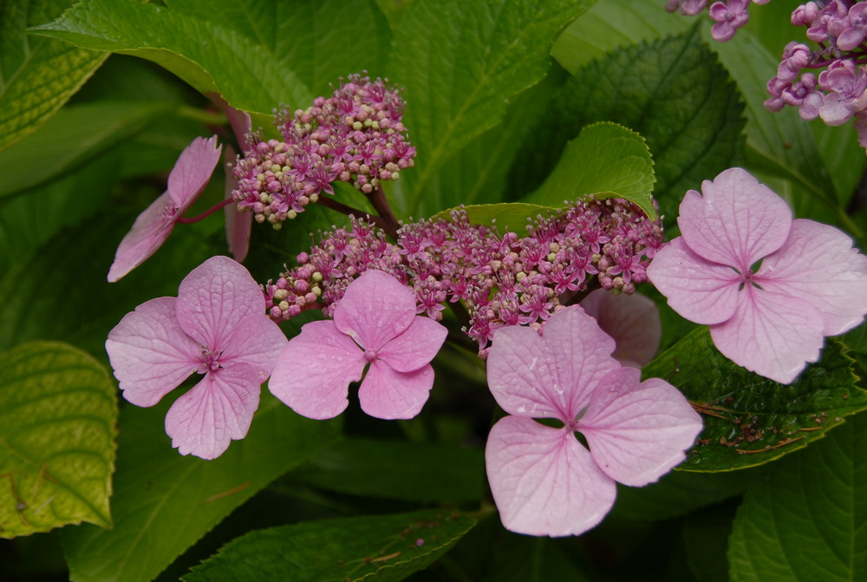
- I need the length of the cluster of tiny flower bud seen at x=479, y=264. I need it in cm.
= 8.4
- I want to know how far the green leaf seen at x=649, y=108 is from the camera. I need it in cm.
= 32.5
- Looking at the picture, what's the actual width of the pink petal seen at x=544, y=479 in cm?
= 2.7
